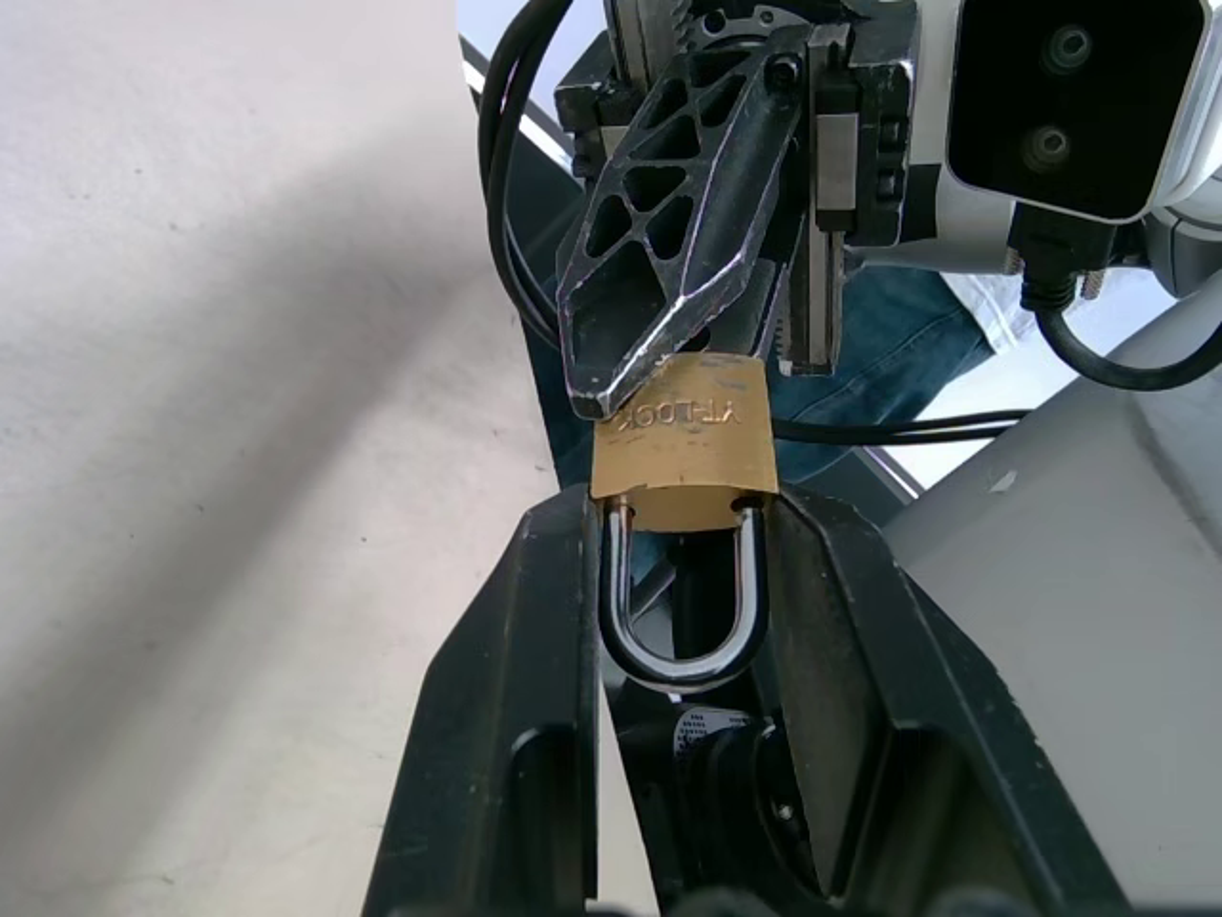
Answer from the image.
is the small brass padlock thinner than 1 cm across
(Y/N)
=> N
